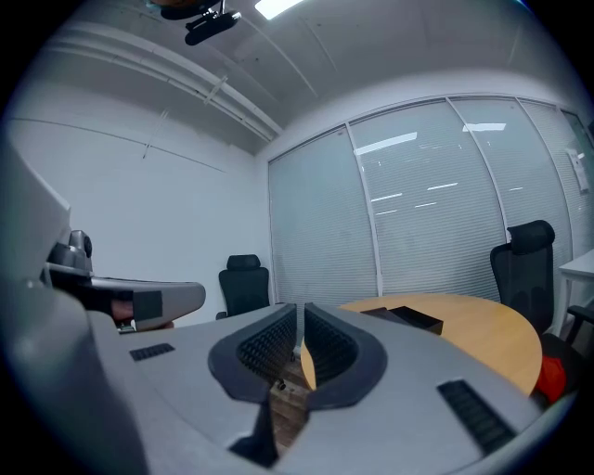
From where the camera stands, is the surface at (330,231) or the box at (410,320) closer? the box at (410,320)
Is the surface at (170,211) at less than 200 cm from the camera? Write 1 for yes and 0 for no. 1
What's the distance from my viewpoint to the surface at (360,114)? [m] 1.059 m
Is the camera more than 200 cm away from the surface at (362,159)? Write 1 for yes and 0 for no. 0
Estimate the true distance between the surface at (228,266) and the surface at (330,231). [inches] 40.5 in
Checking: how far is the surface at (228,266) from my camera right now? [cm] 127.3 cm
